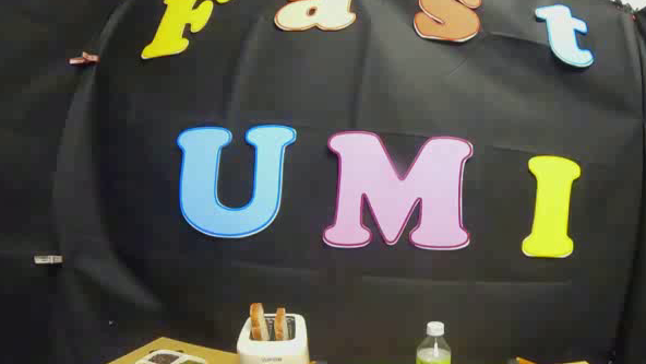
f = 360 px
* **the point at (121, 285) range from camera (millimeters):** 891
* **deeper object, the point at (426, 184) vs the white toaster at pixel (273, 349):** point at (426, 184)
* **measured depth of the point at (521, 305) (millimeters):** 730
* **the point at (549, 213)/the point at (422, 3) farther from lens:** point at (422, 3)
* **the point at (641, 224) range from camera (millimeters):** 734
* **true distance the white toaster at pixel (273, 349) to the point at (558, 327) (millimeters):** 732
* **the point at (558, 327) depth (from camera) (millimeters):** 710
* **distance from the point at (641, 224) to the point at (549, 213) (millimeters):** 360
